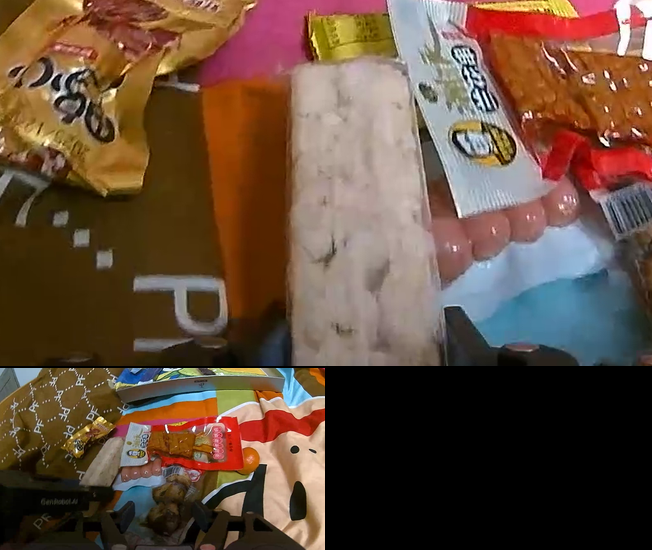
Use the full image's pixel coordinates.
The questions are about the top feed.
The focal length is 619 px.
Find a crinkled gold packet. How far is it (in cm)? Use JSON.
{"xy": [79, 67], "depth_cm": 15.6}
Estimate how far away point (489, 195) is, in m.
0.181
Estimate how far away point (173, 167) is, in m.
0.175
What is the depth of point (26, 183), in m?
0.146
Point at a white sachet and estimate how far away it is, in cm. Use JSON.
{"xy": [462, 118], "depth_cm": 18.9}
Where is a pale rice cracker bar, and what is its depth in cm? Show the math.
Position in the image: (354, 255)
Edge pixels: (287, 281), (437, 271)
Size in the image = sqrt((437 - 287)^2 + (281 - 271)^2) = 150 px
Actual size: about 3.4 cm
Depth = focal length * actual size / size in the image = 619 * 3.4 / 150 = 14.0 cm
